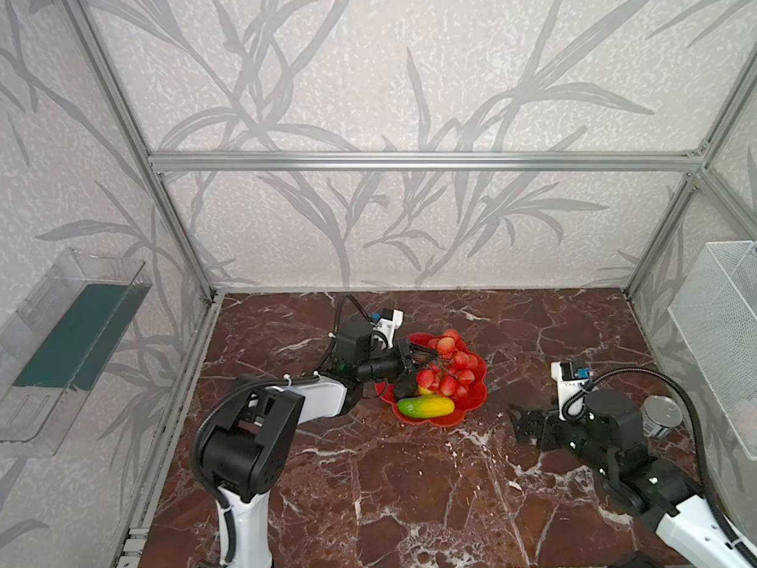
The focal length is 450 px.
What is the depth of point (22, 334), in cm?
66.9
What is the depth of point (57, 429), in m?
0.607
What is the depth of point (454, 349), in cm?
92.3
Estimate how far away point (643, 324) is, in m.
1.223
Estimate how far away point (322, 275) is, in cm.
124.5
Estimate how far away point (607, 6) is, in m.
0.773
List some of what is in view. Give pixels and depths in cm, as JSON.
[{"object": "metal tin can", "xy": [659, 412], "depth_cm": 94.0}]
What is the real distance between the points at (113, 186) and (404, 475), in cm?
82.1
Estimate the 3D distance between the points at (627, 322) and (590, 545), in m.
0.596
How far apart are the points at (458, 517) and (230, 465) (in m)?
0.499
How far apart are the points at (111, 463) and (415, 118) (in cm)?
92.5
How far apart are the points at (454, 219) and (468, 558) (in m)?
0.756
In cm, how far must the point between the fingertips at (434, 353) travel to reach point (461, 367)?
6.3
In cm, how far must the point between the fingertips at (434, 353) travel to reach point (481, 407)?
16.1
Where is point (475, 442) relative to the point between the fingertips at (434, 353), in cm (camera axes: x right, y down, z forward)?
9.2, 19.3, 2.9
